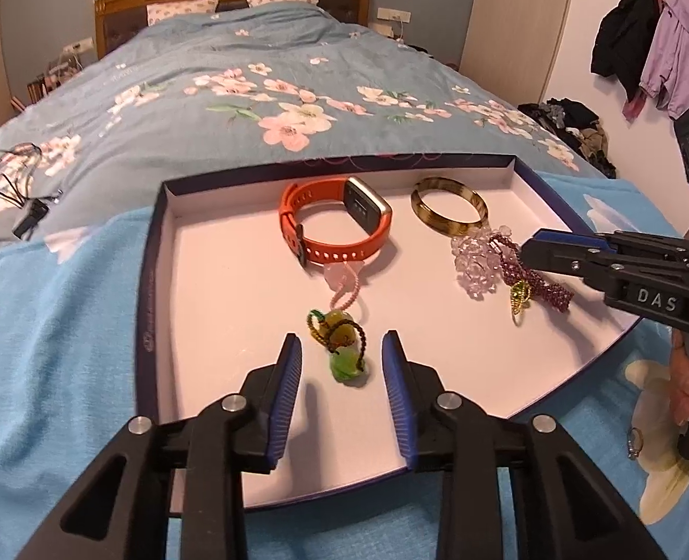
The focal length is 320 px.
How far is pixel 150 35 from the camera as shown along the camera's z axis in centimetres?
105.8

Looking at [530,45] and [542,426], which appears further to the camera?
[530,45]

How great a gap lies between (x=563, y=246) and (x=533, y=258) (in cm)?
2.1

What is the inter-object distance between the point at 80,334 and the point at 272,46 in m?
1.255

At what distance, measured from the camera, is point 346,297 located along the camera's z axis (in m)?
0.173

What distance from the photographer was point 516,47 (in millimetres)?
1464

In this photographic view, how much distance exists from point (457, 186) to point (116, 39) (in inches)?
88.00

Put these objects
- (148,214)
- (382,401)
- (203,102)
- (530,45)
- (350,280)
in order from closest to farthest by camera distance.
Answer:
(382,401) < (350,280) < (148,214) < (203,102) < (530,45)

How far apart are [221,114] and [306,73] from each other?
0.447 m

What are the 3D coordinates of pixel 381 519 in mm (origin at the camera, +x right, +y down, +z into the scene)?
(15, 98, 104)

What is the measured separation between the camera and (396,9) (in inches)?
64.03

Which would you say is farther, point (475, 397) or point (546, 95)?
point (546, 95)

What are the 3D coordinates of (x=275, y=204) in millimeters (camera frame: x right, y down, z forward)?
(-47, -51, 211)

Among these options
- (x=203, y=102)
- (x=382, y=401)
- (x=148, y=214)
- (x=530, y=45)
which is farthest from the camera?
(x=530, y=45)

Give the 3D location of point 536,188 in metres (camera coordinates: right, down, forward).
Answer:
(0.173, -0.080, 0.243)

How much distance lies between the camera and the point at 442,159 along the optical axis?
0.236 metres

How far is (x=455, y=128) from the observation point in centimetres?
56.3

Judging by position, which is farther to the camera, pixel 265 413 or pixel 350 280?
pixel 350 280

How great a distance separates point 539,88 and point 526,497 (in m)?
2.176

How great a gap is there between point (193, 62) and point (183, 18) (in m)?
1.102

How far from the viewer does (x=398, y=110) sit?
595 mm

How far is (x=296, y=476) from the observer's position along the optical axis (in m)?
0.113

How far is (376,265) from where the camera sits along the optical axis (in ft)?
0.622
